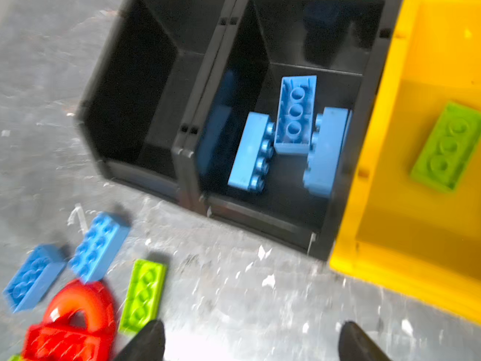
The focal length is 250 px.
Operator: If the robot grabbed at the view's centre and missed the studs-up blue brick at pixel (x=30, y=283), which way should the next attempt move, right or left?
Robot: left
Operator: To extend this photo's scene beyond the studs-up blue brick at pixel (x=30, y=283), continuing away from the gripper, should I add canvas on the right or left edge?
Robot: left
